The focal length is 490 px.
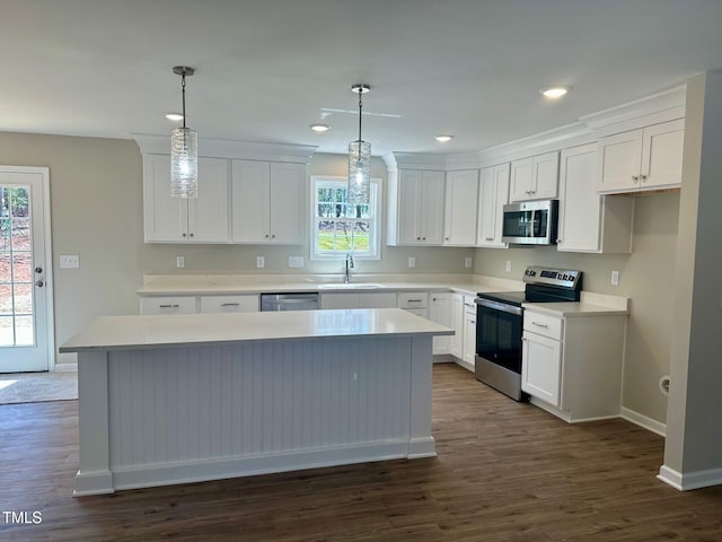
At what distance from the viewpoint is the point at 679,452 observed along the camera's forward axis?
2840 millimetres

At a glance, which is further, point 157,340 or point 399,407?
point 399,407

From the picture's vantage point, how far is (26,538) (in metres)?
2.24

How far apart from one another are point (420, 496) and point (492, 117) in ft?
9.08

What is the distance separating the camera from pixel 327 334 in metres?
2.74

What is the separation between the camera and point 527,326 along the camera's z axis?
163 inches

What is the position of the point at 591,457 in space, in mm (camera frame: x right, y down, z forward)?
(1515, 1226, 3207)

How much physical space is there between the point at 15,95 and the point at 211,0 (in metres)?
2.28

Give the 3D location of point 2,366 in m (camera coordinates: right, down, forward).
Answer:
(-3.56, 0.95, 4.85)

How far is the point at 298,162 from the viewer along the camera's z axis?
17.0ft

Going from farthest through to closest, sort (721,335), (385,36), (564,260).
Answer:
(564,260) > (721,335) > (385,36)

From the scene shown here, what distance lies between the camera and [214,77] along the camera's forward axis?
2.90 m

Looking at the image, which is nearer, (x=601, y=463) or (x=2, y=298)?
(x=601, y=463)

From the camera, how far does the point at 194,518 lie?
7.97 feet

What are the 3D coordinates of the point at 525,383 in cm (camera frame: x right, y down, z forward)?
(140, 96, 418)

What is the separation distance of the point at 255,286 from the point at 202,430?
244 centimetres

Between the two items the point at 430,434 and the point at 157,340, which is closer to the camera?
the point at 157,340

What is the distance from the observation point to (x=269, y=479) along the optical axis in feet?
9.32

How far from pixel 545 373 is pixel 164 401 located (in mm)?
2841

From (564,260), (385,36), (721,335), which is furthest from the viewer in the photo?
(564,260)

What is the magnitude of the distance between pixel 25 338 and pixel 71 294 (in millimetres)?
619

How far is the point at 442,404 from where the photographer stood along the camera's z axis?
4160mm

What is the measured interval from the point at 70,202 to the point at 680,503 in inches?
217
